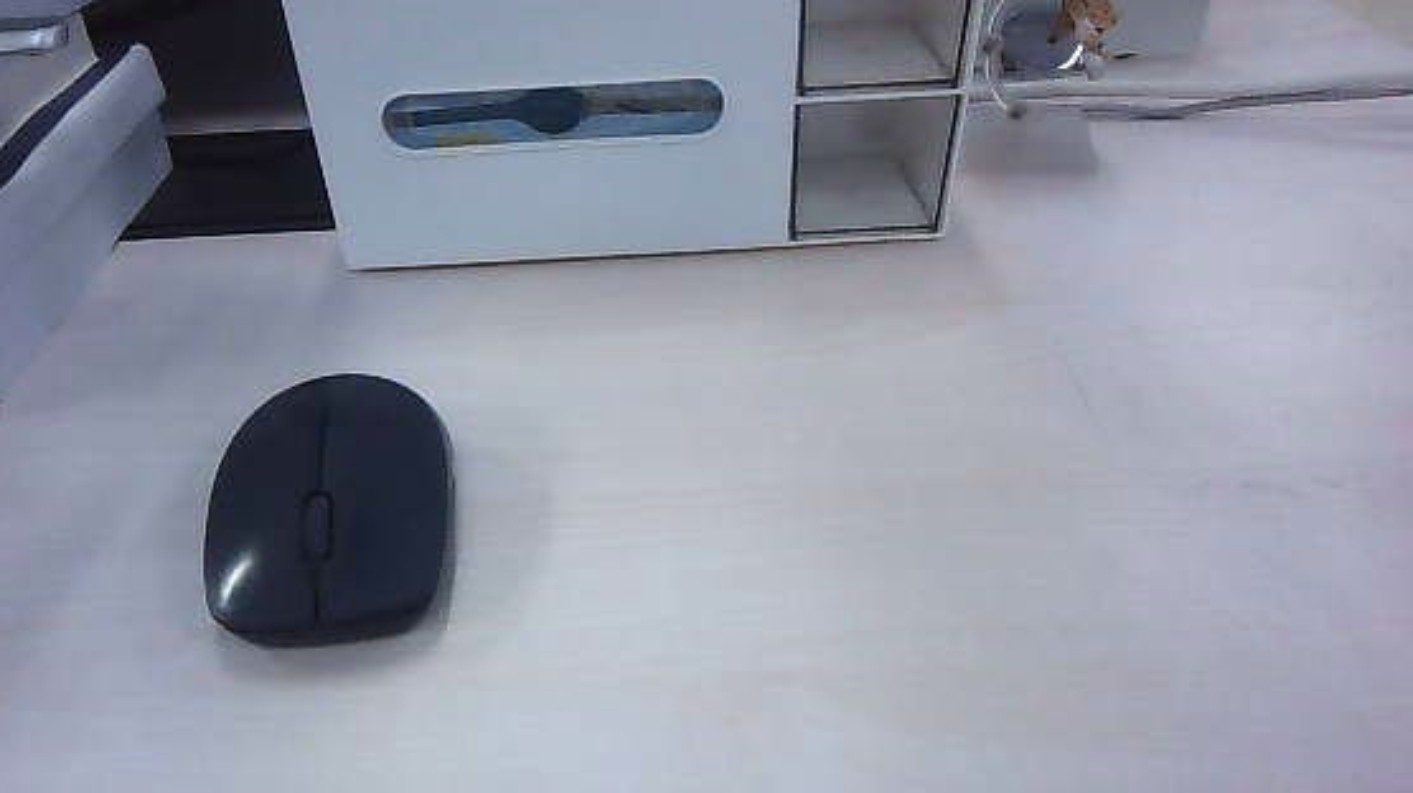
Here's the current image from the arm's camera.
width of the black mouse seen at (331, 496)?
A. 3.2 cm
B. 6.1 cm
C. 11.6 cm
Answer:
B
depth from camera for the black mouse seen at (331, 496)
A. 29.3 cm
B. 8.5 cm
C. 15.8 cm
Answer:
A
